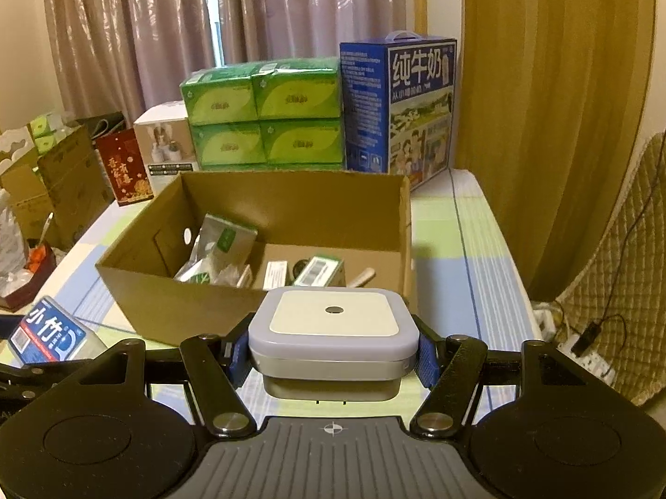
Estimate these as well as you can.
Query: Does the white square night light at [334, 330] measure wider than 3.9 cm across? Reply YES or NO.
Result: YES
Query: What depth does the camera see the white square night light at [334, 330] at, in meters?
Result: 0.10 m
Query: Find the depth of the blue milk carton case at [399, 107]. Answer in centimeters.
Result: 51 cm
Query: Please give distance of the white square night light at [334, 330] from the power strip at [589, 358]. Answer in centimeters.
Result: 74 cm
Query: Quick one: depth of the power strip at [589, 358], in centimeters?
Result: 56 cm
